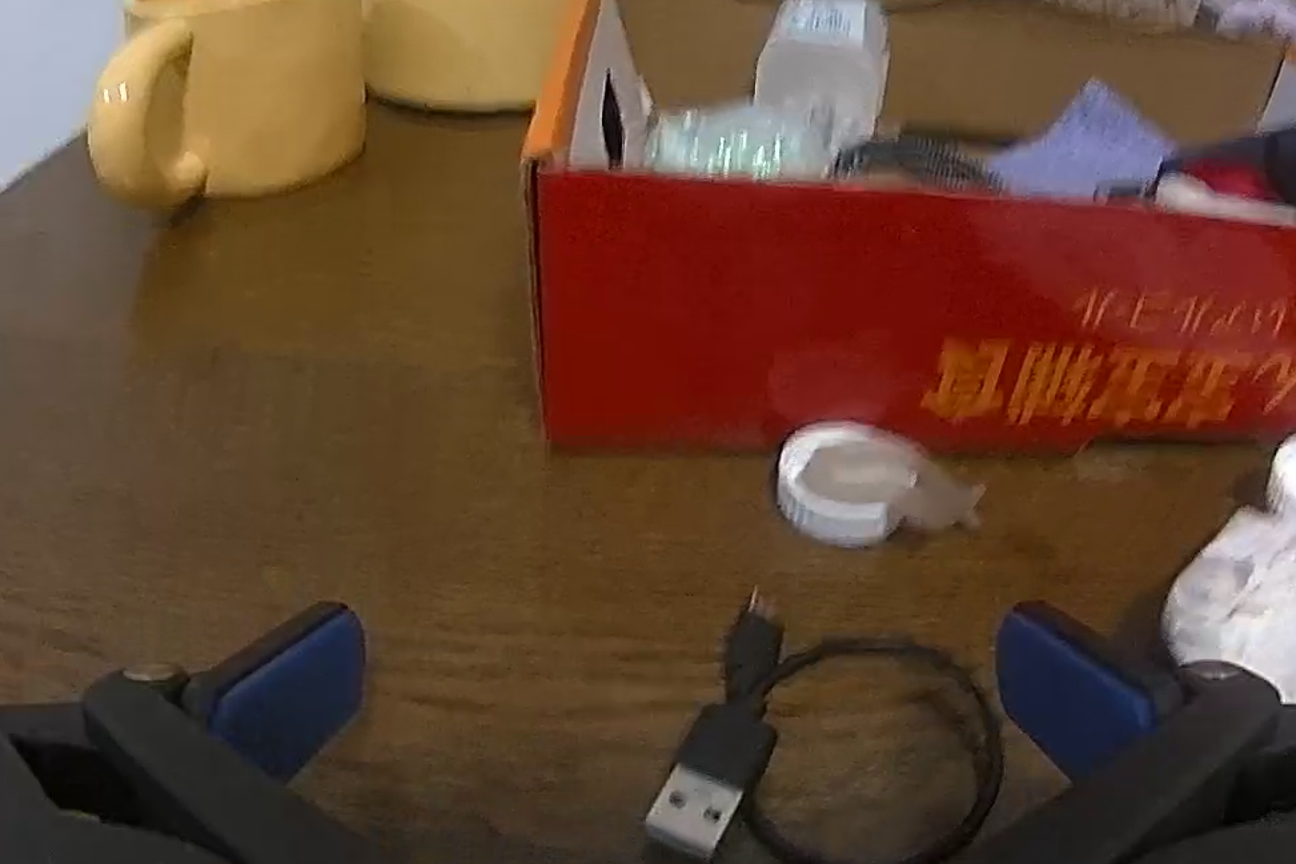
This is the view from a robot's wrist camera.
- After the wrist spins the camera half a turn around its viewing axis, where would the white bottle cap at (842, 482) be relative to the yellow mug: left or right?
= left
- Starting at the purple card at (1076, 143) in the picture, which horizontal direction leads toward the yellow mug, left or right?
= left
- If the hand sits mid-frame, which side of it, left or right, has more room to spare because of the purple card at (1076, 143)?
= left
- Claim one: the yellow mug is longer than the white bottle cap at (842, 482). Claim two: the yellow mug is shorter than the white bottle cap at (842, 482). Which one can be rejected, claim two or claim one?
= claim two
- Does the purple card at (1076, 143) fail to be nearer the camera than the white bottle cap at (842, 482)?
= yes
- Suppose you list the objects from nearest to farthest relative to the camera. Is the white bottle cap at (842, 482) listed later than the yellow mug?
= no
